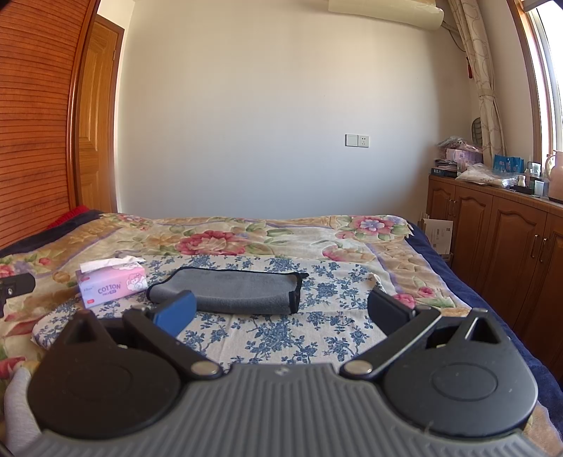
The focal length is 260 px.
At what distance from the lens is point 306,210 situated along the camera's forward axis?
1.782 metres

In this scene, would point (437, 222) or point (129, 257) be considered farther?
point (437, 222)

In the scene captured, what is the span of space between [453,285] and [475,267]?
0.786 metres

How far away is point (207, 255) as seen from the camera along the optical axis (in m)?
0.742

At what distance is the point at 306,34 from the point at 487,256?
177.0 centimetres

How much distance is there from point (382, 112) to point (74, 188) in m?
1.849

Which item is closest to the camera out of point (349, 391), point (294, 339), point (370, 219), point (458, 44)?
point (349, 391)

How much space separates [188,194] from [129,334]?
187.4cm

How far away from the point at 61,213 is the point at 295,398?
3.968 feet

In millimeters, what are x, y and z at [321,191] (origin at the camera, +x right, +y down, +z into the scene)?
(262, -263, 1739)

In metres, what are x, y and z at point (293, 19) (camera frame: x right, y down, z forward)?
(0.078, -1.504, 1.404)

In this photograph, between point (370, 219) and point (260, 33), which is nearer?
point (370, 219)

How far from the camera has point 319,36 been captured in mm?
1437

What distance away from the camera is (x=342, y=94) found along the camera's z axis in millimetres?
1554

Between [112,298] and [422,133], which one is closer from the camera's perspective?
[112,298]

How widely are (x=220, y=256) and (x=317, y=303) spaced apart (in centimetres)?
32.1

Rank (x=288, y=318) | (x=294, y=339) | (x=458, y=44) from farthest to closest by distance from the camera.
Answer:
(x=458, y=44) → (x=288, y=318) → (x=294, y=339)

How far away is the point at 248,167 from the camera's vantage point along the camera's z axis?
173.0cm

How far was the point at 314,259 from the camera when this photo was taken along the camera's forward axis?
28.69 inches

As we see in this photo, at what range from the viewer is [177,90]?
5.240 ft

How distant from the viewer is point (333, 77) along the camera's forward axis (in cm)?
152.5

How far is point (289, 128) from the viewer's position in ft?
5.391

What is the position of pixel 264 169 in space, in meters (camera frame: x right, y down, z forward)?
(-0.123, -0.409, 1.728)
